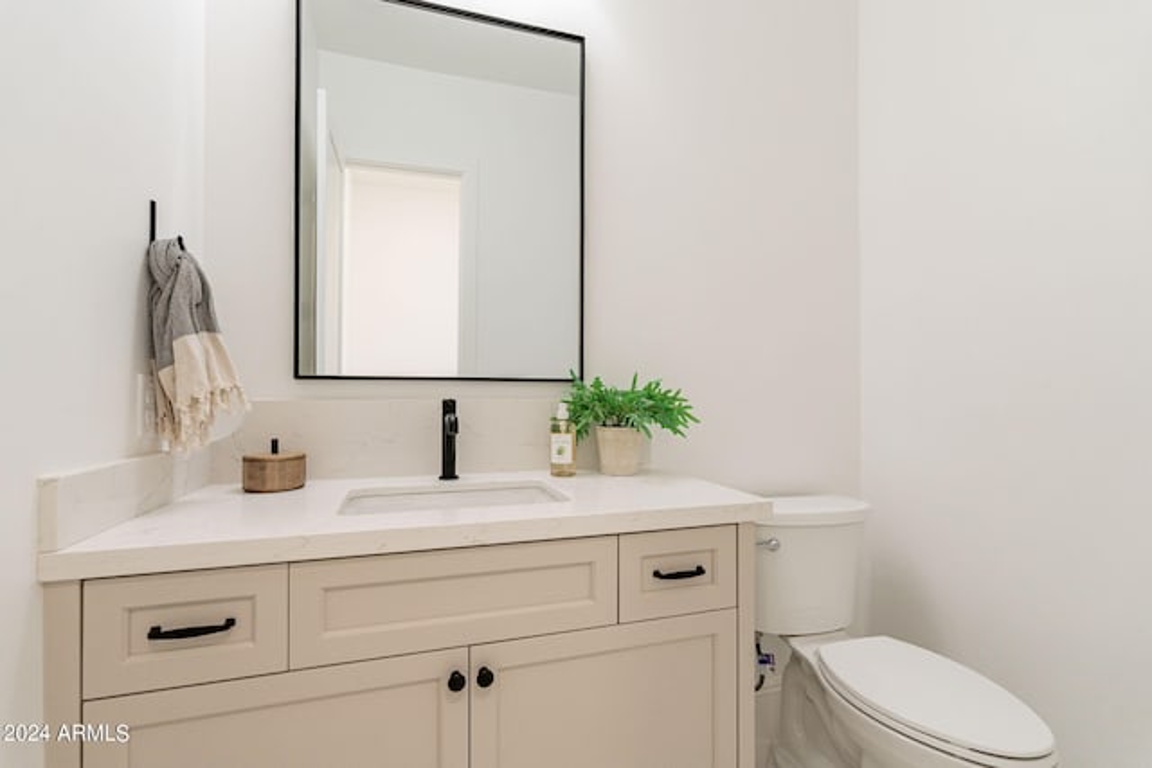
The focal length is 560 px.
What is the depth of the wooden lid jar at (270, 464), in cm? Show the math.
Edges: (241, 465), (307, 465)
True size ≈ 14.6 cm
Size in the image = 307 - 241 = 66 px
Depth = focal length · true size / size in the image = 560 · 14.6 / 66 = 123.9 cm
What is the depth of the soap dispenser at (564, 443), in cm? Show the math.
Edges: (562, 401), (562, 476)
True size ≈ 20.4 cm
Size in the image = 476 - 401 = 75 px
Depth = focal length · true size / size in the image = 560 · 20.4 / 75 = 152.3 cm
